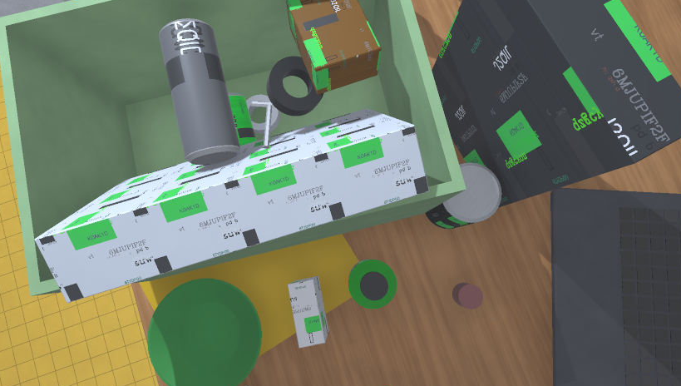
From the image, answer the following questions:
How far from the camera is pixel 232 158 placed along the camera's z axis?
1.467 ft

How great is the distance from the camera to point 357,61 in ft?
1.385

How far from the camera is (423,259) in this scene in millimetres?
580

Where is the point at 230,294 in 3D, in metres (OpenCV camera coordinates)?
(-0.142, 0.131, 0.562)

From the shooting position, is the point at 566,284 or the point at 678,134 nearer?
the point at 678,134

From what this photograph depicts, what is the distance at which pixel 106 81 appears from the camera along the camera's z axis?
0.541 meters

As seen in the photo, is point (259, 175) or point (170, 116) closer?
point (259, 175)

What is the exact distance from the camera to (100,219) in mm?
334

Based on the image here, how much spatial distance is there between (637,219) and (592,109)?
34.6 cm

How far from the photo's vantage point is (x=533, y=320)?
566 millimetres

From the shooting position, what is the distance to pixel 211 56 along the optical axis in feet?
1.372

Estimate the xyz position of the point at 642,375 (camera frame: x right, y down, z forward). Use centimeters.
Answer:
(37.4, 22.6, 54.1)

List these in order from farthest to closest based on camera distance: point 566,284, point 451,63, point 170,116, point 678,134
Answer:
1. point 170,116
2. point 566,284
3. point 451,63
4. point 678,134

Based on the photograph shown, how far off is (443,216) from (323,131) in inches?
6.83

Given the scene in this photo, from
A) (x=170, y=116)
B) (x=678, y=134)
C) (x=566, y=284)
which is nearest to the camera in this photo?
(x=678, y=134)

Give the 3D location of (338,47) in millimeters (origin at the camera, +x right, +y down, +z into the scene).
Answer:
(-2, -140, 417)

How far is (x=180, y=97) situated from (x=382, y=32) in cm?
24.9

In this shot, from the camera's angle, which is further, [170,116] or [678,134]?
[170,116]

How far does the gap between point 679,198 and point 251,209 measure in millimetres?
563

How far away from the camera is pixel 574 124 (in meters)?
0.336

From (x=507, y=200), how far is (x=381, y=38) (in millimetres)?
250

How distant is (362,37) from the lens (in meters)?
0.421

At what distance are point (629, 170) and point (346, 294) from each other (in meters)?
0.418
